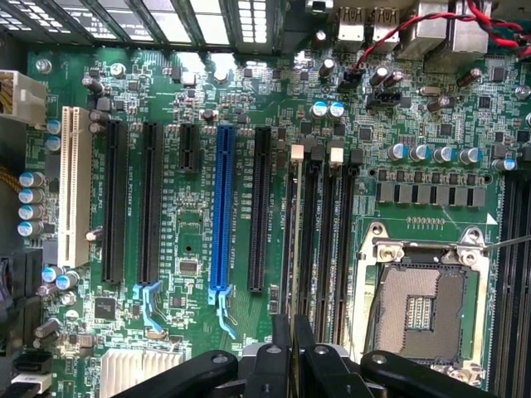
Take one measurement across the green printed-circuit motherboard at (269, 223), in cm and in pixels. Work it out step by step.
True size ~ 26.3 cm
Edges: (46, 223), (501, 223)
Apparent size = 501 - 46 = 455 px
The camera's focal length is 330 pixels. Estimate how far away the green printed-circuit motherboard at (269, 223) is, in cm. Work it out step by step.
Distance from the camera = focal length * true size / apparent size = 330 * 26.3 / 455 = 19.1 cm
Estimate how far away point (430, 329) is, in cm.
18.8
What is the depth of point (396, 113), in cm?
18.5
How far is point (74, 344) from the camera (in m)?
0.190
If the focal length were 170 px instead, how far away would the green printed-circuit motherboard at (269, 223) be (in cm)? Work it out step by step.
Distance from the camera = focal length * true size / apparent size = 170 * 26.3 / 455 = 9.8 cm
